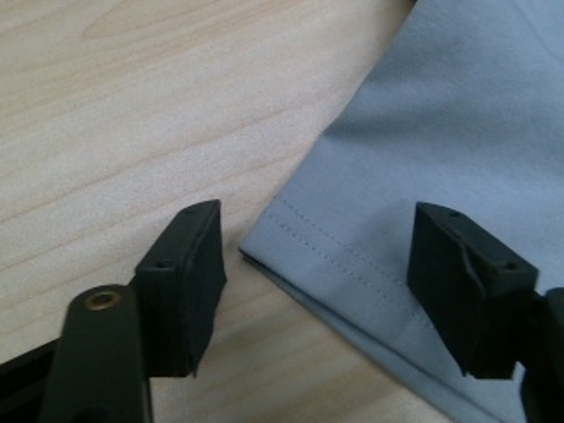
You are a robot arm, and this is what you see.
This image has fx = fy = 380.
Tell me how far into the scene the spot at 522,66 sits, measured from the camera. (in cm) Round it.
Around 10 cm
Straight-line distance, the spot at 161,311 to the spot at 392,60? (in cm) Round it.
Around 9 cm
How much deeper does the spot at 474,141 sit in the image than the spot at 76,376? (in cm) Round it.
Around 6 cm
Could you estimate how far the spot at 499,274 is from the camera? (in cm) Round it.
Around 6 cm
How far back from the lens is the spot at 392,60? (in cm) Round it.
Around 11 cm
